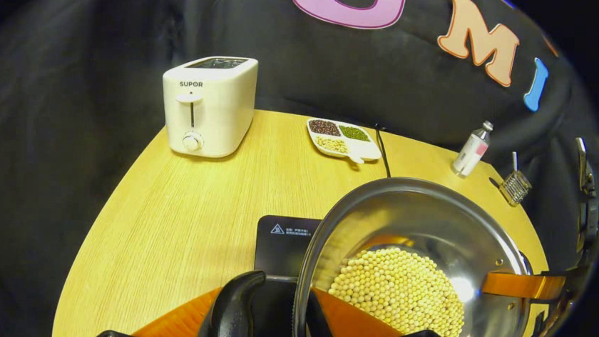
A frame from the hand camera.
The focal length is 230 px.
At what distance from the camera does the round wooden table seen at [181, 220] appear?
approximately 257 millimeters
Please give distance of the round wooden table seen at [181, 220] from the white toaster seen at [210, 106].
approximately 187 millimeters
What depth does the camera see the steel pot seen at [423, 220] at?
approximately 204 millimeters
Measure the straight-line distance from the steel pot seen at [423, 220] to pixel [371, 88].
approximately 486 millimeters
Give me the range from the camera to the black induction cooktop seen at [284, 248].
approximately 204 millimeters
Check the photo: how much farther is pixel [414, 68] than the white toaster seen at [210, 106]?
approximately 207 millimeters
